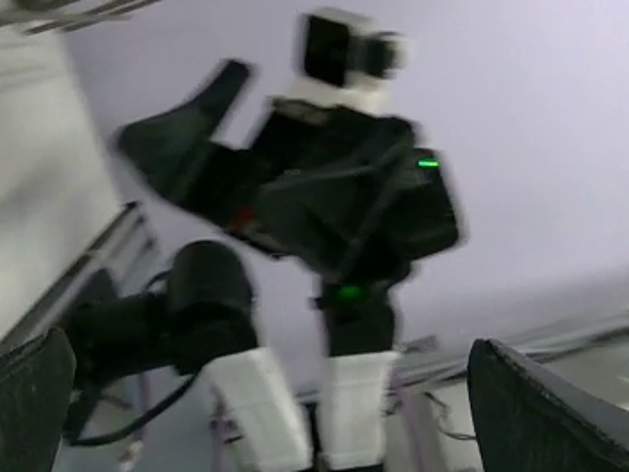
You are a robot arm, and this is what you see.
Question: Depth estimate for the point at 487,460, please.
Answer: approx. 0.133 m

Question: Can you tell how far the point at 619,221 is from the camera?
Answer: approx. 0.859 m

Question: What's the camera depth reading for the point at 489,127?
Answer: approx. 0.807 m

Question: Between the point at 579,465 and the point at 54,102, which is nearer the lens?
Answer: the point at 579,465

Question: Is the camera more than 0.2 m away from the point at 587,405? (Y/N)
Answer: N

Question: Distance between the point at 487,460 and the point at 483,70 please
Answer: approx. 0.707 m

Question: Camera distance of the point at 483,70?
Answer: approx. 0.785 m

